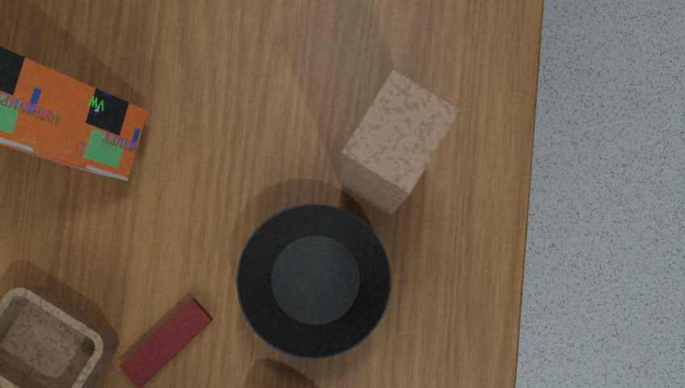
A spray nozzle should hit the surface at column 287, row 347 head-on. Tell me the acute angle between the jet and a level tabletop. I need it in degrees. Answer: 31 degrees
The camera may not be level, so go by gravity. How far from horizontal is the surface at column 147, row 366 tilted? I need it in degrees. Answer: 0 degrees
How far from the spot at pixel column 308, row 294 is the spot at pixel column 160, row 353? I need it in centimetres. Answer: 13 cm
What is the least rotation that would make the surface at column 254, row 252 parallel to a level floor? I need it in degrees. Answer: 59 degrees
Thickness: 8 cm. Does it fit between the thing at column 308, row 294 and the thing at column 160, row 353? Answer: No
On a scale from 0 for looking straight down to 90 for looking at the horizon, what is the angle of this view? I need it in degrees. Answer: 6 degrees
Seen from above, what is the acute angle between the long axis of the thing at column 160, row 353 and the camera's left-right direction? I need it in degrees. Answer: 43 degrees
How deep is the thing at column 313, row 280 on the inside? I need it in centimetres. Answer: 4 cm
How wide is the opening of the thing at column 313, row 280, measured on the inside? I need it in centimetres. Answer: 11 cm
